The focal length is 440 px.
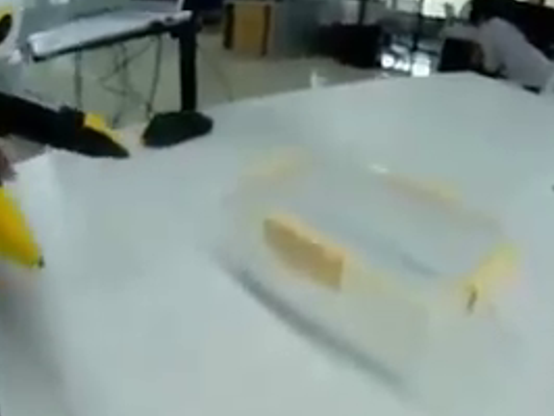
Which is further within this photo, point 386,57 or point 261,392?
point 386,57

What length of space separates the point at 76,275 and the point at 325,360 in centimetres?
21.2

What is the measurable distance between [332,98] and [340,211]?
40.7 centimetres

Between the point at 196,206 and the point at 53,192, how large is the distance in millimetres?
188

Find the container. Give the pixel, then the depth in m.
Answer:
[375,246], 0.356 m

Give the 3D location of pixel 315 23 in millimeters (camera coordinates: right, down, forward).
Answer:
(353, -2153, 4841)

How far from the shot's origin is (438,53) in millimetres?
4450

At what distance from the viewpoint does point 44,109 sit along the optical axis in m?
0.286

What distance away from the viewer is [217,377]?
0.244 meters

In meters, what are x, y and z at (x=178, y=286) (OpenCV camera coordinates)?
(-0.075, 0.055, 0.319)

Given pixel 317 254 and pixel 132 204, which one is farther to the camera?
pixel 132 204

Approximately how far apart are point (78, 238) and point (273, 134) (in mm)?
305

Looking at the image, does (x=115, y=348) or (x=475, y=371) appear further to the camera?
(x=115, y=348)

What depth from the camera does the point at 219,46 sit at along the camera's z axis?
514.3 centimetres

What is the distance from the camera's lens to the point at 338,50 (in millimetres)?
4859

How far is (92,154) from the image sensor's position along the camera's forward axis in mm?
317

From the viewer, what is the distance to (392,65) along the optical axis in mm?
4509

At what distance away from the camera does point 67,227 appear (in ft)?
1.297
